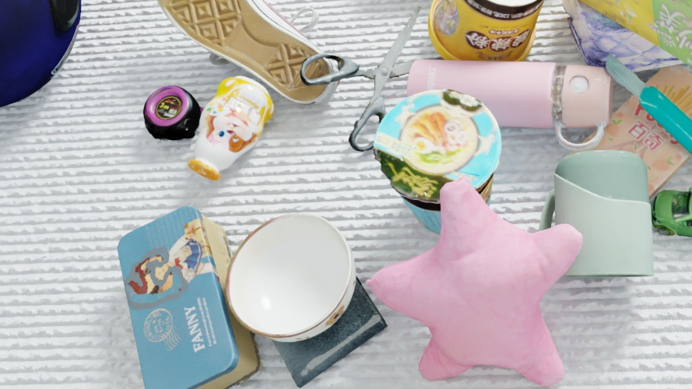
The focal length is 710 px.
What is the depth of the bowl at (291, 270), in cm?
63.8
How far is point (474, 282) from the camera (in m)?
0.56
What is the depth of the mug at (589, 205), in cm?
63.8
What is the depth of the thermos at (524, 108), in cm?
70.9
